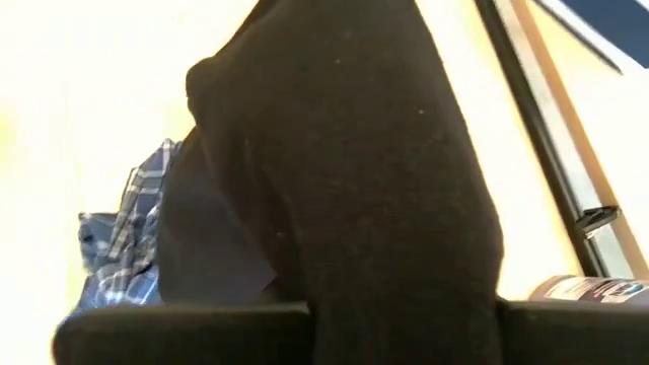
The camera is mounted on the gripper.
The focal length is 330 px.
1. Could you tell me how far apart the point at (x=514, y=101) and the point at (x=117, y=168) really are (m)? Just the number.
0.581
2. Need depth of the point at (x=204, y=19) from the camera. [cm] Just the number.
45.6
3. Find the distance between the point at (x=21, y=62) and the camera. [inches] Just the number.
15.6
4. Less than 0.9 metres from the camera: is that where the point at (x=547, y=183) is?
Yes.
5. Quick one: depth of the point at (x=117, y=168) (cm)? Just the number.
38.7
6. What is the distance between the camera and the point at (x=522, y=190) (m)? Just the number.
0.490
